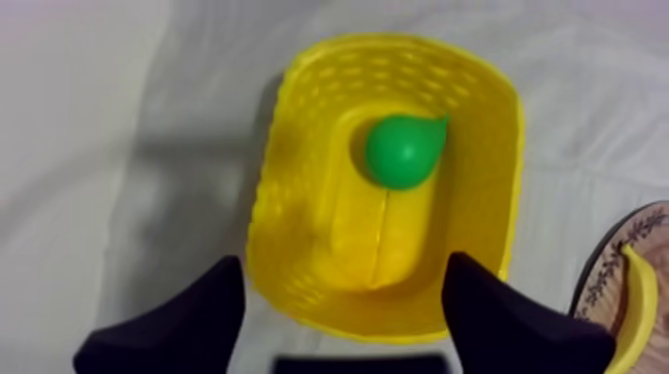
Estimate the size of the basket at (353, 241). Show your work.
Physical size ~ 18.9 cm
Edge pixels: (265, 163), (515, 213)
Size in pixels = sqrt((515 - 265)**2 + (213 - 163)**2) = 255 px
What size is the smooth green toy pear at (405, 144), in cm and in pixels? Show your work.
Physical size ~ 6.9 cm
Edge pixels: (402, 189), (408, 115)
Size in pixels = sqrt((408 - 402)**2 + (189 - 115)**2) = 74 px
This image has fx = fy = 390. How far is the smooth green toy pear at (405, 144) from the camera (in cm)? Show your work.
Depth = focal length * physical size / size in pixels = 390 * 6.9 / 74 = 36.4 cm
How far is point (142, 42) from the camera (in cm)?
40.2
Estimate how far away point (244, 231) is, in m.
0.391
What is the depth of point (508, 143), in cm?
28.1
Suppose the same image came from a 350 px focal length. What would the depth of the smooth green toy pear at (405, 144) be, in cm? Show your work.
Depth = focal length * physical size / size in pixels = 350 * 6.9 / 74 = 32.6 cm
